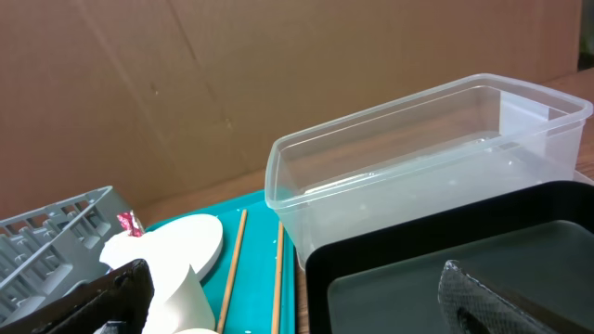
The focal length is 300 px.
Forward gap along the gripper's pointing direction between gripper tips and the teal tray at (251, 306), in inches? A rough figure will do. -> Around 6 inches forward.
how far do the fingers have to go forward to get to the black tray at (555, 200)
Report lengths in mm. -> About 175 millimeters, forward only.
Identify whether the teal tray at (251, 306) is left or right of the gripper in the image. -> Easy: left.
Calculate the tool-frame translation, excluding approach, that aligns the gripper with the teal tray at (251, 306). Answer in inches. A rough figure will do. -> To center the teal tray at (251, 306) on the tool axis, the gripper moves 2 inches left and 8 inches down.
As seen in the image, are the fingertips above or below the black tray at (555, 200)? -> In the image, the fingertips are below the black tray at (555, 200).
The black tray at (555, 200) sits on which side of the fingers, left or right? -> It's right for the black tray at (555, 200).
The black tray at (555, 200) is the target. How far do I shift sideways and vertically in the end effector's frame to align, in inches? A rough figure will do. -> Move the gripper 10 inches right and 3 inches down.
